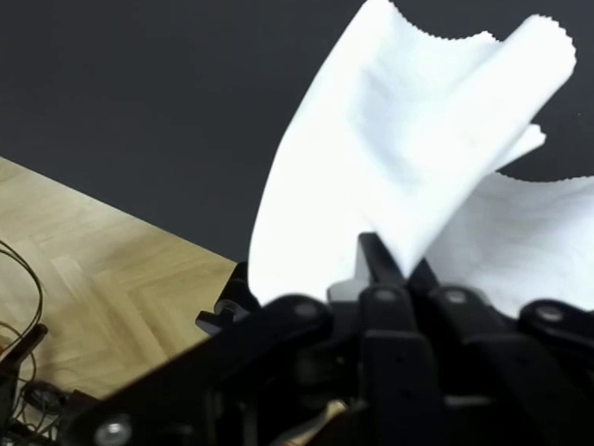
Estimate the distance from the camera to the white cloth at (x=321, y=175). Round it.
0.2 meters
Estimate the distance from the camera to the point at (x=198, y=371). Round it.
0.1 meters
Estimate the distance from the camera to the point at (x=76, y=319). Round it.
1.9 meters
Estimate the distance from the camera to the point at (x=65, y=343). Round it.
1.9 meters
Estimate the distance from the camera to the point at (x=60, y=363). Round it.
2.0 meters
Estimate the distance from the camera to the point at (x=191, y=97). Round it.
0.6 meters
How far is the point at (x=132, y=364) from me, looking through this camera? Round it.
1.9 meters
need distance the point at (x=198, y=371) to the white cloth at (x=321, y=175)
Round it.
0.1 meters
